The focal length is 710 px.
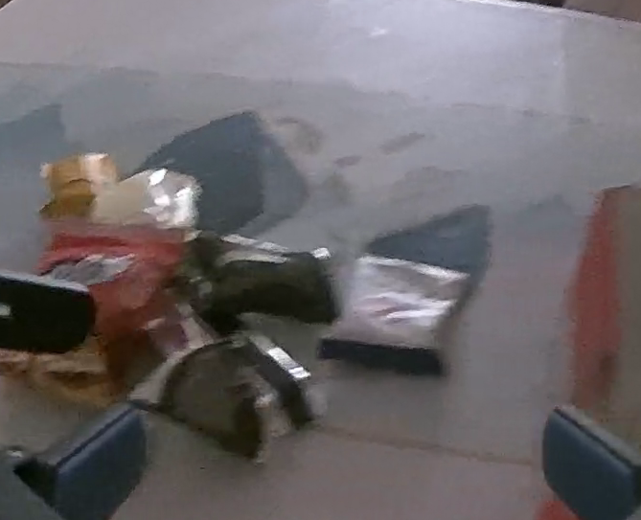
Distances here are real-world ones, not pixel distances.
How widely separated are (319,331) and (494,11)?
1.315 ft

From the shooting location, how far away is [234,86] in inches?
21.66

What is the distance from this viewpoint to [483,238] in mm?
425

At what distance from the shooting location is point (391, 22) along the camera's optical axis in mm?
613

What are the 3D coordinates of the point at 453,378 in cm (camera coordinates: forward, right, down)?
(35.7, 6.8, 6.1)

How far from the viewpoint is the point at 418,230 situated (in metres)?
0.433

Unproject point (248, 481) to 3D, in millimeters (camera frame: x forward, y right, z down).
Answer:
(322, -34, 103)

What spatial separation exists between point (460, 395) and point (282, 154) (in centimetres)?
21.9

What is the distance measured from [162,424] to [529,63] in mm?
416

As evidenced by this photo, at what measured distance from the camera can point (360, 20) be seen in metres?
0.618

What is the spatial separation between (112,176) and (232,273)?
0.153m

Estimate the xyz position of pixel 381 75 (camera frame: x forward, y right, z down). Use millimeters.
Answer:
(553, 48, -147)

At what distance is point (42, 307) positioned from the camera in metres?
0.161

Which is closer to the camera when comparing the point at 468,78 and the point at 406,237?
the point at 406,237

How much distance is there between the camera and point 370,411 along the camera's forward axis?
0.346 m

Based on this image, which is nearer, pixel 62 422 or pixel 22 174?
pixel 62 422

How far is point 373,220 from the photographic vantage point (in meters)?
0.439

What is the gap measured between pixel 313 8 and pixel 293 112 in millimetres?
170

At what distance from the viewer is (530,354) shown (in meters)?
0.365

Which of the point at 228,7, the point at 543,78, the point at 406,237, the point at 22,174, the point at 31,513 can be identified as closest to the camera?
the point at 31,513

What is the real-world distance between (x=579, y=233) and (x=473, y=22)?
274 millimetres

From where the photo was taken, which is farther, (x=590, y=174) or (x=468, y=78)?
(x=468, y=78)

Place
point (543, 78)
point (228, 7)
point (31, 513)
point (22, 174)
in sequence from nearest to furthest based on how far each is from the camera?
point (31, 513), point (22, 174), point (543, 78), point (228, 7)
